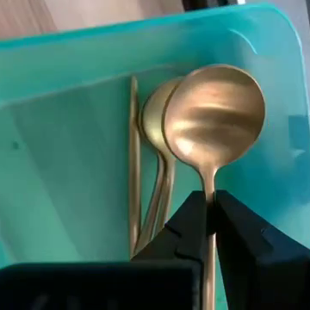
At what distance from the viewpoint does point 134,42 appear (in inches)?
5.50

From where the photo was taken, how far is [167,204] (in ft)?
0.482

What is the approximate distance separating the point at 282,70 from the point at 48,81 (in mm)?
99

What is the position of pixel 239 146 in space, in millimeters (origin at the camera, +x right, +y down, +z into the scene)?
(31, -3, 101)

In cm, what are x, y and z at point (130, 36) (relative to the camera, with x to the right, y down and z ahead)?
(-1.2, -5.7, 13.7)

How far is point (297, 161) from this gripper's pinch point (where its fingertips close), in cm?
4.5

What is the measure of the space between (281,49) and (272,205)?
2.97 inches

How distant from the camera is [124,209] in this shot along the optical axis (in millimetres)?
147

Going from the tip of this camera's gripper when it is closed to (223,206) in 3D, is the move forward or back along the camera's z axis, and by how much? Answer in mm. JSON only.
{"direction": "back", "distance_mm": 22}

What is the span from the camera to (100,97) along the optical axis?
137mm

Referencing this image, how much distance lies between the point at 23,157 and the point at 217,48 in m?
0.103

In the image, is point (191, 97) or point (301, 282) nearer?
point (301, 282)

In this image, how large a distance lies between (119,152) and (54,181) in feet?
0.109

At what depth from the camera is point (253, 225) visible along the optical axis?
0.073 metres

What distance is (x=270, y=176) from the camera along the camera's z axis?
0.132 m

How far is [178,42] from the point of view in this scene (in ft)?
0.463

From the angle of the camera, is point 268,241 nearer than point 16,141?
Yes

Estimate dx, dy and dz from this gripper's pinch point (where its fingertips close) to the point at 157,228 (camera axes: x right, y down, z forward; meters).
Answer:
(-0.020, 0.019, 0.038)

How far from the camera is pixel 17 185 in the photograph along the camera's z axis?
0.127 meters

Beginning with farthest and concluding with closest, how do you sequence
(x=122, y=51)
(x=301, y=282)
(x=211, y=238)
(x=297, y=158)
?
(x=122, y=51)
(x=297, y=158)
(x=211, y=238)
(x=301, y=282)

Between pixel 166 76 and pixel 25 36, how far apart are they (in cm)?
6.6

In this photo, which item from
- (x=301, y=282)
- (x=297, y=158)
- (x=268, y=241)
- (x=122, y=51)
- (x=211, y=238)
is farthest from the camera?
(x=122, y=51)

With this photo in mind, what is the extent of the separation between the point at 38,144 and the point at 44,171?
0.041 feet

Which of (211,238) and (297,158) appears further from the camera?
(297,158)

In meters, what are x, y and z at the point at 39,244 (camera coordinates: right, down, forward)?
(-0.052, 0.041, 0.133)

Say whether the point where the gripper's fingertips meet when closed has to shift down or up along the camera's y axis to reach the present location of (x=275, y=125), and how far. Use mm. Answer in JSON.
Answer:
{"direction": "up", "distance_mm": 32}

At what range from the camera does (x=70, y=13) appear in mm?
128
